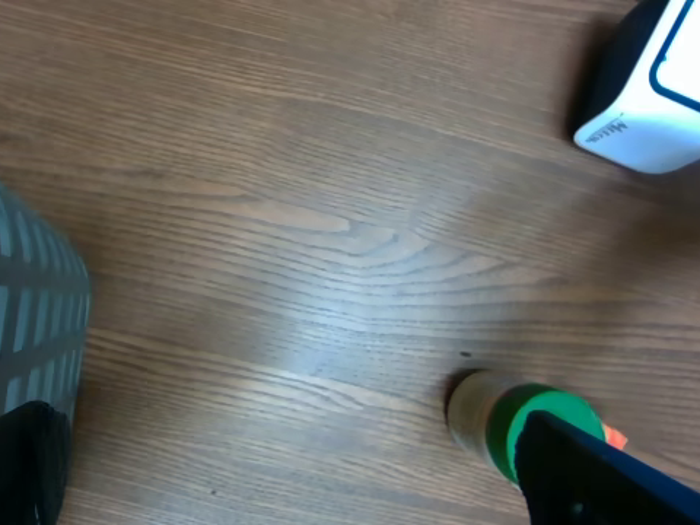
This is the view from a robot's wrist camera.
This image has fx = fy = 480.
Query: From fingertips to the white scanner at 667,73, what's the distance (cm)? A rough figure will do. Spell it out.
Result: thirty-nine centimetres
